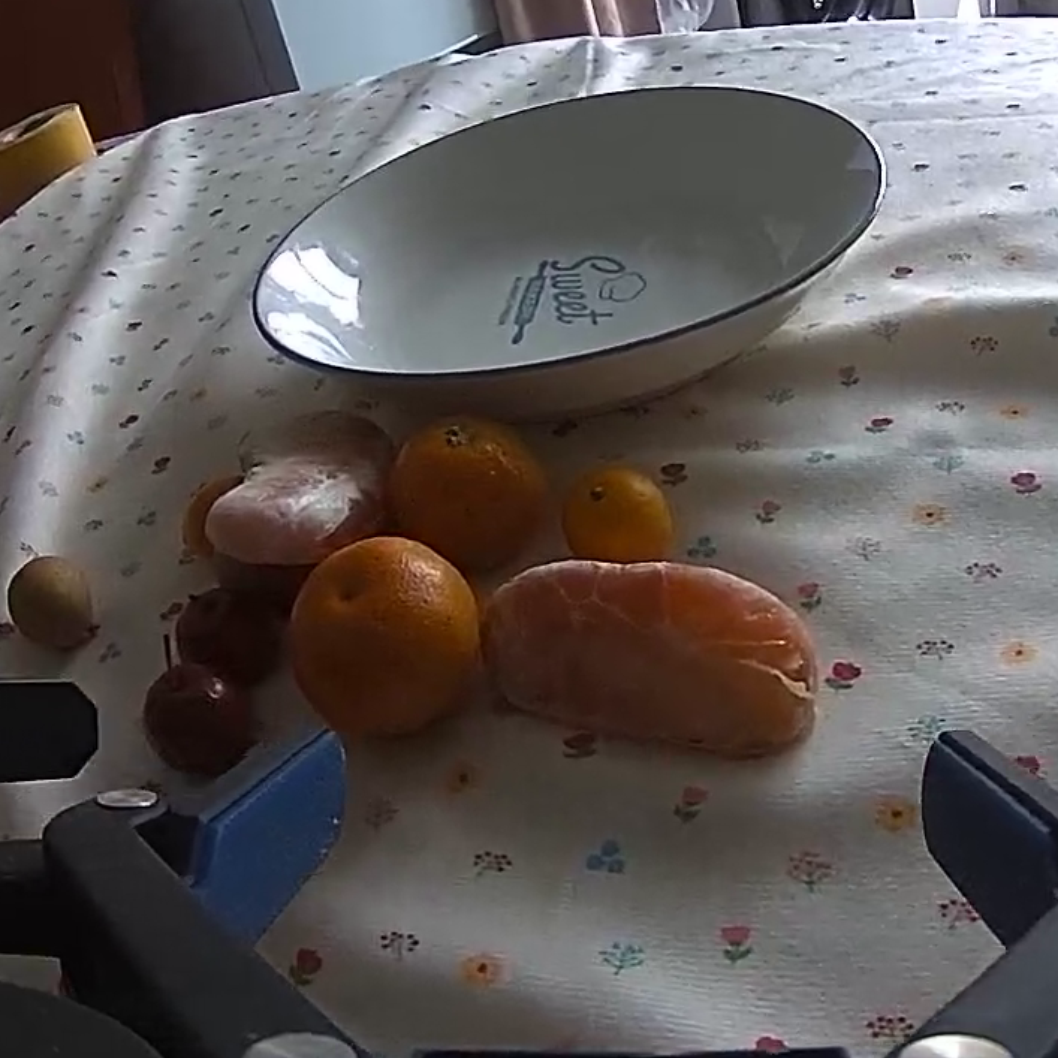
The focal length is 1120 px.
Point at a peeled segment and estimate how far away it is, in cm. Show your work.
Location: (660, 651)
Opposite edges: (484, 621), (816, 678)
Size in the image = sqrt((816 - 484)^2 + (678 - 621)^2) = 337 px
True size: about 7.2 cm
Depth = focal length * true size / size in the image = 1120 * 7.2 / 337 = 23.9 cm
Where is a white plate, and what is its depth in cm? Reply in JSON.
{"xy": [585, 253], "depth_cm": 39.5}
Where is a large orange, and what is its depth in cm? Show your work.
Location: (386, 624)
Opposite edges: (382, 536), (382, 735)
Size in the image = 735 - 536 = 199 px
True size: about 4.2 cm
Depth = focal length * true size / size in the image = 1120 * 4.2 / 199 = 23.6 cm
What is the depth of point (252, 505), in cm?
25.1
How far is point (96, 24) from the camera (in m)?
1.126
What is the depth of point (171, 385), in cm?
39.0
